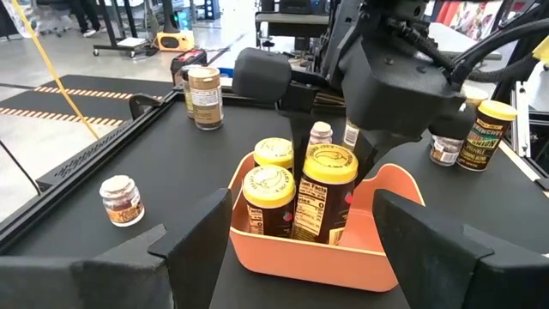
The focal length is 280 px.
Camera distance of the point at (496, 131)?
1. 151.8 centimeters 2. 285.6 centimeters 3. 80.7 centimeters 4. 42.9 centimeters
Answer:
4
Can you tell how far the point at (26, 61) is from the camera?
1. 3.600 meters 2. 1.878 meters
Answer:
1
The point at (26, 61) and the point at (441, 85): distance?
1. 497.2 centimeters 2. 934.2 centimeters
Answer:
1
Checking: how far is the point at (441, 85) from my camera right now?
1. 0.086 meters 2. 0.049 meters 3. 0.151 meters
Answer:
3
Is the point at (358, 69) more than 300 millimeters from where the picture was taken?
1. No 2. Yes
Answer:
1
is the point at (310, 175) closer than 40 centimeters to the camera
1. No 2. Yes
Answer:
2
